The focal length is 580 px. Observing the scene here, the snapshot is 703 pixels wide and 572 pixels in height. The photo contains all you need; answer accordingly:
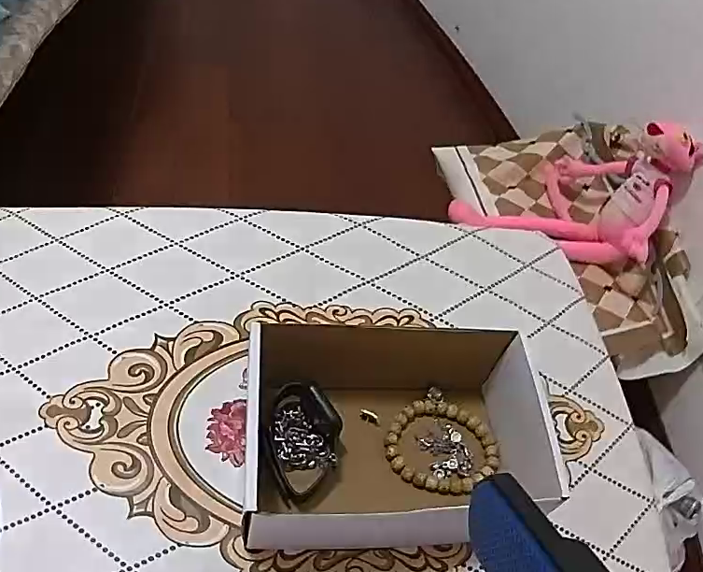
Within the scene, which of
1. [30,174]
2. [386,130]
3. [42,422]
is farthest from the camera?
[386,130]

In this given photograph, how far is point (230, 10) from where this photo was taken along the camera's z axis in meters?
1.934

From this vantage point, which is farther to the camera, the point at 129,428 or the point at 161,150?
the point at 161,150

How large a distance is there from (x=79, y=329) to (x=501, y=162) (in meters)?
0.834

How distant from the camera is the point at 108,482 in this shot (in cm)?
32.1

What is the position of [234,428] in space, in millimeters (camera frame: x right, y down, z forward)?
(-76, 95, 367)

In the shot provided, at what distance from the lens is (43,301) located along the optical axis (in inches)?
15.90

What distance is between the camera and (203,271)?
0.454m

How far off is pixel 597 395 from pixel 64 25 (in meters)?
2.029

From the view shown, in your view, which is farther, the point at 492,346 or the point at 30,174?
the point at 30,174

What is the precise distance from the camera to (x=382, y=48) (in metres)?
1.874

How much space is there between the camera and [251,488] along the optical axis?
0.269 m

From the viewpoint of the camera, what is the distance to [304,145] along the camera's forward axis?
1386 mm

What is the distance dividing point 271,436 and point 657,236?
0.810m

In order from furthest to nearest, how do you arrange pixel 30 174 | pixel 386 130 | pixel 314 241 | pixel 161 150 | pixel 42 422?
pixel 386 130, pixel 161 150, pixel 30 174, pixel 314 241, pixel 42 422

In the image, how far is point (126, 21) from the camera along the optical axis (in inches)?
70.18

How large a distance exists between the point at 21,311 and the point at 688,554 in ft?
3.256

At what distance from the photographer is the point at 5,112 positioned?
1306mm

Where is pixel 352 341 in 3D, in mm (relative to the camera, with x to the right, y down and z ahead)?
(1, 35, 361)

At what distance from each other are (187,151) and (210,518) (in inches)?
44.08

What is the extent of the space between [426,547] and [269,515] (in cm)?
12.5

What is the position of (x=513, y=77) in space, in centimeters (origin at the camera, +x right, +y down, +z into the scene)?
(45.5, -55.1, 143.2)

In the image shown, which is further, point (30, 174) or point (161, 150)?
point (161, 150)
